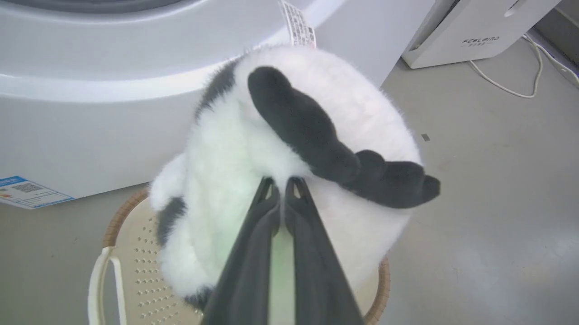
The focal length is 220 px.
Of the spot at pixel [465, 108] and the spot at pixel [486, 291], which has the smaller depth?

the spot at pixel [486, 291]

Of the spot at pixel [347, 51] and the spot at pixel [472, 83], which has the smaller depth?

the spot at pixel [347, 51]

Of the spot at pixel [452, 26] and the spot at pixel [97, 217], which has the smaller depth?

the spot at pixel [97, 217]

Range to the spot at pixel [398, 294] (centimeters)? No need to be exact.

around 38 centimeters

